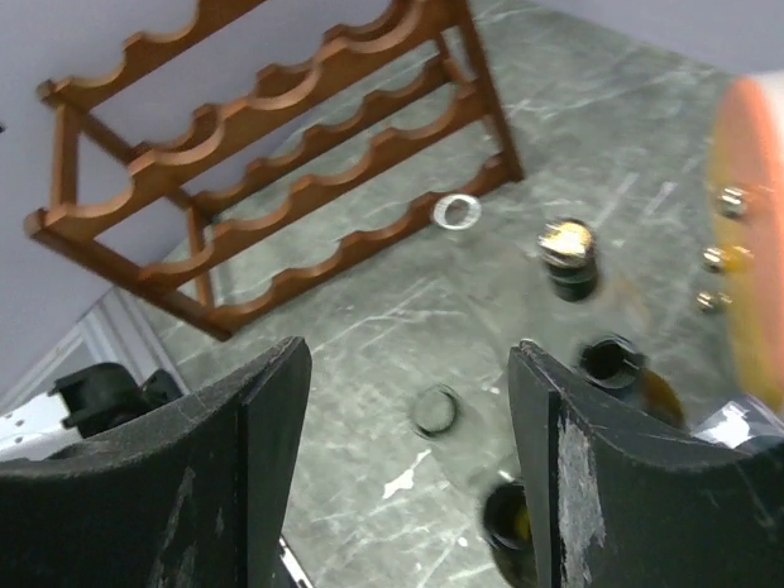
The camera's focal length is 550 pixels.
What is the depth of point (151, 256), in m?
0.834
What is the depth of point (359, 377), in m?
0.606
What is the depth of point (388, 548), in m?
0.514
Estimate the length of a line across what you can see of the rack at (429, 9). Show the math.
Actual span ≈ 42.7 cm
Opposite edges: (55, 251), (473, 25)
Span in the image = √((473 − 55)² + (251 − 25)²) = 475 px
